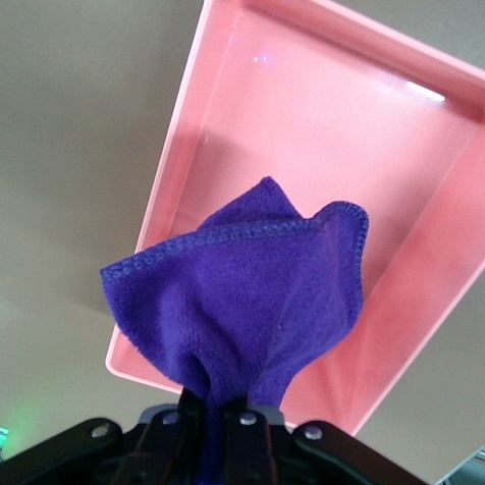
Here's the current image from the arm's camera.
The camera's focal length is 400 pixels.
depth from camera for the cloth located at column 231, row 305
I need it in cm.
Approximately 13.9 centimetres.
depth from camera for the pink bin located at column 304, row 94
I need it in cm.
Approximately 32.3 centimetres.
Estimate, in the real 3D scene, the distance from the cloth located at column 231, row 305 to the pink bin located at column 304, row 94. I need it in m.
Looks like 0.241 metres.
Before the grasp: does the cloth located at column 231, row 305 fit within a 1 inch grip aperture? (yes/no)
No.
